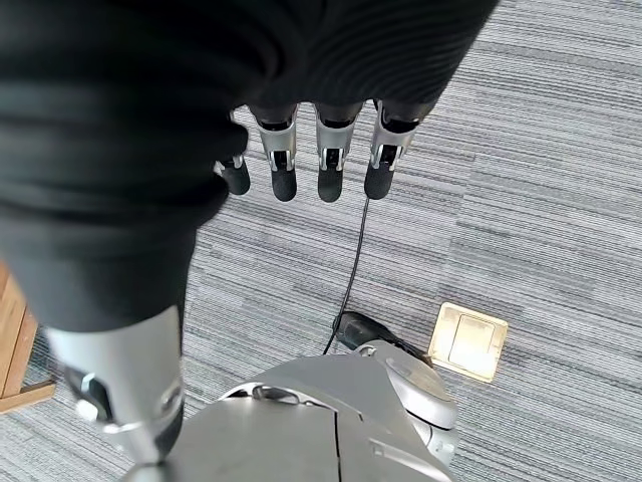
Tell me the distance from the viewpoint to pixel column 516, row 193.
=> 58.8 cm
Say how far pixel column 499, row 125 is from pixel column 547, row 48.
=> 17.5 cm
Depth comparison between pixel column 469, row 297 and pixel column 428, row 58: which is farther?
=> pixel column 469, row 297
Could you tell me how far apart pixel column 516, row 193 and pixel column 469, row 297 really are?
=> 21.1 cm
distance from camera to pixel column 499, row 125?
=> 60.6 cm
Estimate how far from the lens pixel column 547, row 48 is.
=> 60.2 cm
